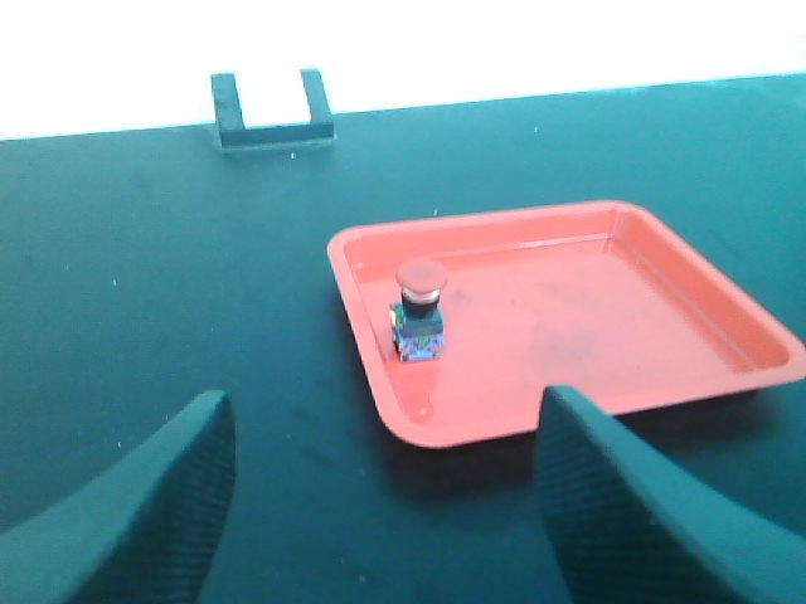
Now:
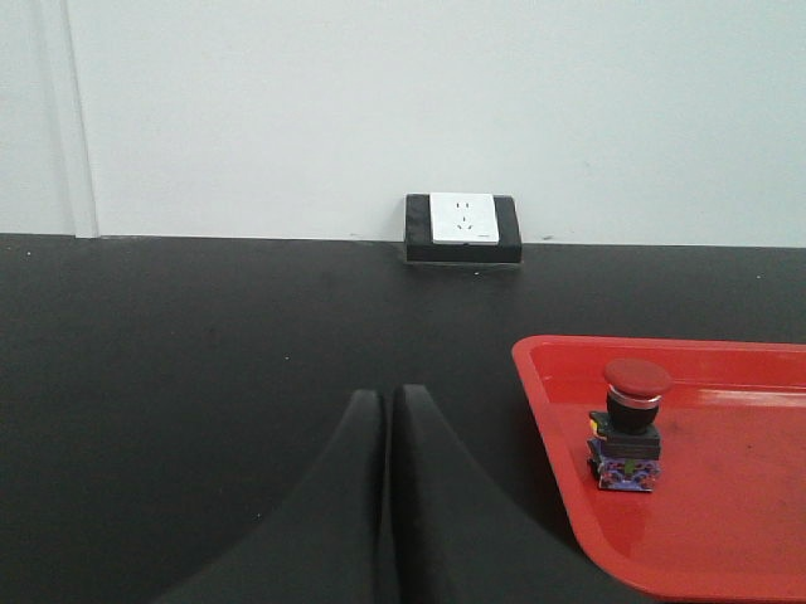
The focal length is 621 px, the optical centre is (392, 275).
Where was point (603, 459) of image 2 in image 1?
[402, 340]
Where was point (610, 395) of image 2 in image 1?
[403, 294]
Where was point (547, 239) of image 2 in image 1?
[358, 106]
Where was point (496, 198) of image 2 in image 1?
[303, 72]
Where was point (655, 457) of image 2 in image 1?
[440, 332]
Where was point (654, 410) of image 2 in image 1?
[435, 302]
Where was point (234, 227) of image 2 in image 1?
[23, 125]
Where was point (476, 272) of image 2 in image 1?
[292, 153]
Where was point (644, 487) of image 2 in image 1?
[434, 353]
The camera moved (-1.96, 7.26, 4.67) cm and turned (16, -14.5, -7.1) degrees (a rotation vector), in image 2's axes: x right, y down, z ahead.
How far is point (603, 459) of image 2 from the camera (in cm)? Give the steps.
Same point in image 1: (402, 340)
Lens distortion: small
Without the rotation = (402, 340) rotated by (-16, 14.5, 7.1) degrees = (550, 544)
Parallax in y = 544 - 459 = 85 px
Pixels from centre = 544 - 275 = 269 px
Depth = (focal length * move down - pixels from centre * move ahead) / parallax = (621 * 7.26 - 269 * 4.67) / 85 = (4508.46 - 1256.23) / 85 = 3252.23 / 85 = 38.3 cm
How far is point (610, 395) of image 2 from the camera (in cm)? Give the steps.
Same point in image 1: (403, 294)
Lens distortion: small
Without the rotation = (403, 294) rotated by (-16, 14.5, 7.1) degrees = (556, 490)
Parallax in y = 490 - 395 = 95 px
Pixels from centre = 490 - 275 = 215 px
Depth = (focal length * move down - pixels from centre * move ahead) / parallax = (621 * 7.26 - 215 * 4.67) / 95 = (4508.46 - 1004.05) / 95 = 3504.41 / 95 = 36.9 cm
